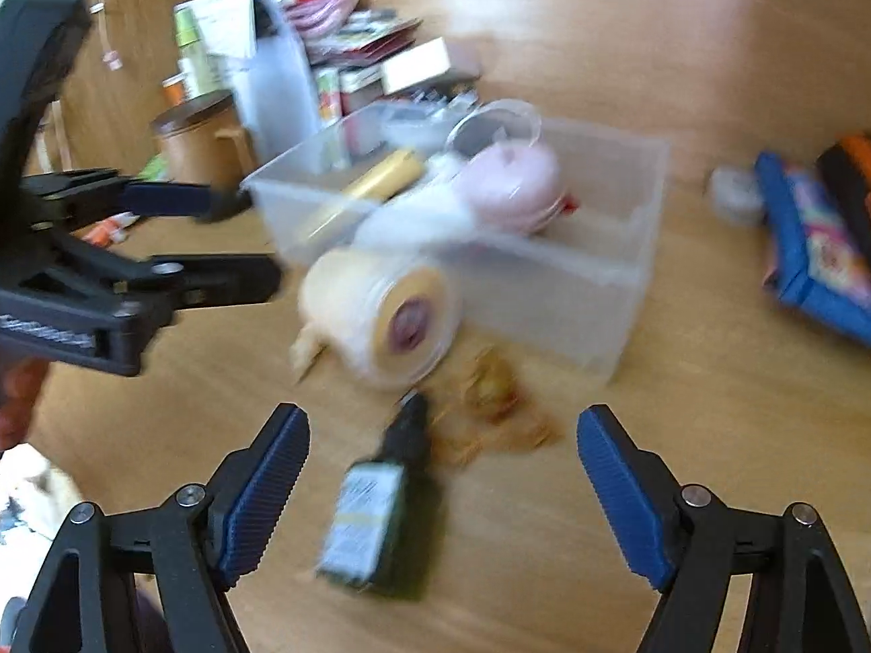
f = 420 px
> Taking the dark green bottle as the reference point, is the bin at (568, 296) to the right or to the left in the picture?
Right.
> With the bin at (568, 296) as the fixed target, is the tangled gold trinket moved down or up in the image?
Up.
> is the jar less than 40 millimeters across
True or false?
False.
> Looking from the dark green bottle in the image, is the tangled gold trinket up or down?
Up.
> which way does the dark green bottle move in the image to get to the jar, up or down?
Up.
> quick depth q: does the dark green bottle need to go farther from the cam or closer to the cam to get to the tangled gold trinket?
Farther.
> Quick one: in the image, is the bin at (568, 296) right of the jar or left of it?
Right.
